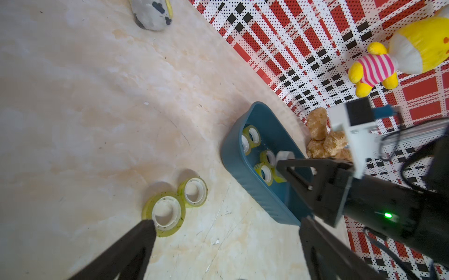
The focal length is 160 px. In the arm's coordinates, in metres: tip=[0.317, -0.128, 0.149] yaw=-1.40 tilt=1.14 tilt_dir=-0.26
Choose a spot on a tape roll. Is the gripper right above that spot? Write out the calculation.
Tape roll: at (164, 208)
Where the gripper would land: (153, 228)
Error right in the image ≈ 0.015 m
Error up in the image ≈ 0.022 m
Image right, in the arm's axes = (cos(yaw), sin(yaw)) = (cos(-1.40), sin(-1.40)) = (0.170, -0.985)
Image up, in the arm's axes = (-sin(yaw), cos(yaw)) = (0.985, 0.170)
Move = error right × image right + error up × image up = 0.015 × (0.170, -0.985) + 0.022 × (0.985, 0.170) = (0.024, -0.011) m
Goal = tip + move = (0.317, -0.128) + (0.024, -0.011) = (0.341, -0.139) m
Distance to move = √(0.024² + (-0.011)²) = 0.026 m
Lined up (within 0.02 m)? 0.026 ≥ 0.02, so no
